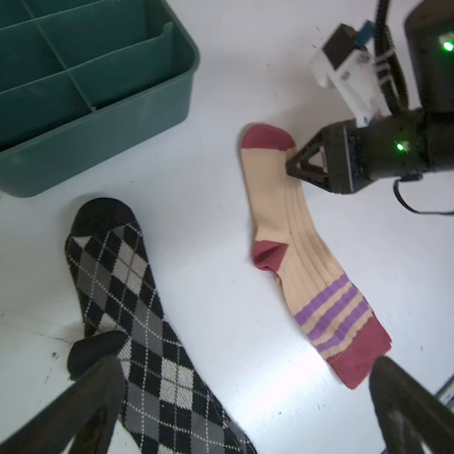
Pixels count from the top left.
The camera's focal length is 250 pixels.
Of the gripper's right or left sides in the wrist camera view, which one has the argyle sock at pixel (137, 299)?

Left.

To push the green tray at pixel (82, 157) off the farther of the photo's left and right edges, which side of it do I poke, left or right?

Left.

